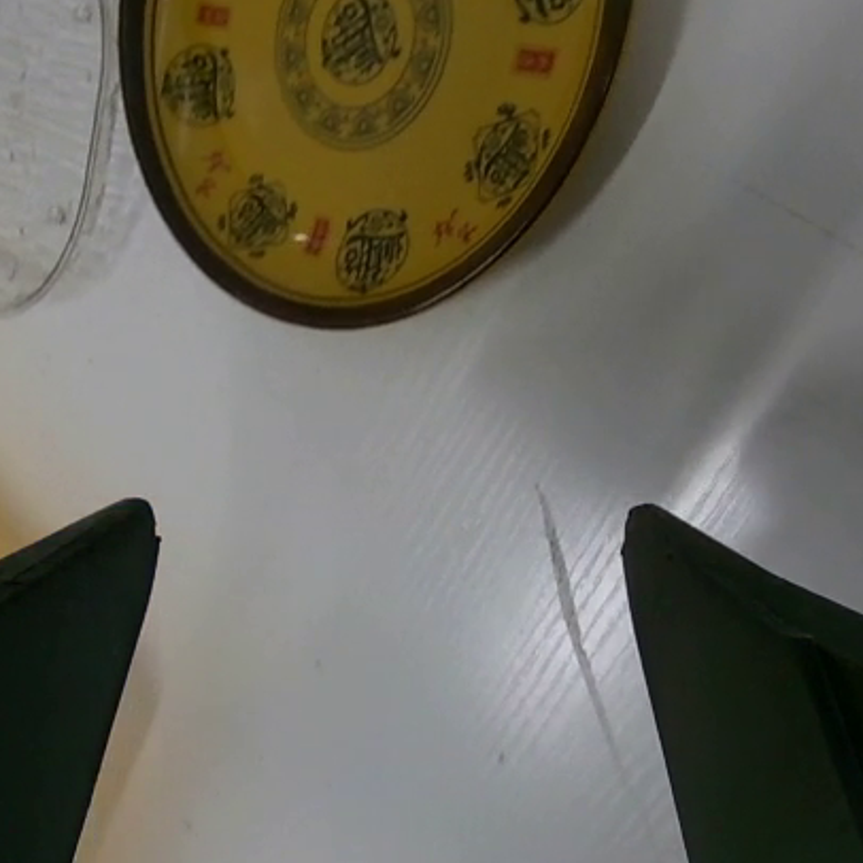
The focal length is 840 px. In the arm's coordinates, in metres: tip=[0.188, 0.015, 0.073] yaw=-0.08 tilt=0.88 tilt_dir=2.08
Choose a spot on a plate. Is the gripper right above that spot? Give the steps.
Plate: pixel (364, 96)
Going straight down, the gripper lands at: (548, 457)
Error right in the image ≈ -0.052 m
Error up in the image ≈ 0.089 m
Image right, in the arm's axes = (cos(yaw), sin(yaw)) = (cos(-0.08), sin(-0.08)) = (0.997, -0.080)
Image up, in the arm's axes = (-sin(yaw), cos(yaw)) = (0.080, 0.997)
Move = error right · image right + error up · image up = -0.052 · (0.997, -0.080) + 0.089 · (0.080, 0.997) = (-0.045, 0.093) m
Goal = tip + move = (0.188, 0.015) + (-0.045, 0.093) = (0.143, 0.108) m
Length of the move = √((-0.045)² + 0.093²) = 0.103 m
Lined up (within 0.02 m)? 0.103 ≥ 0.02, so no
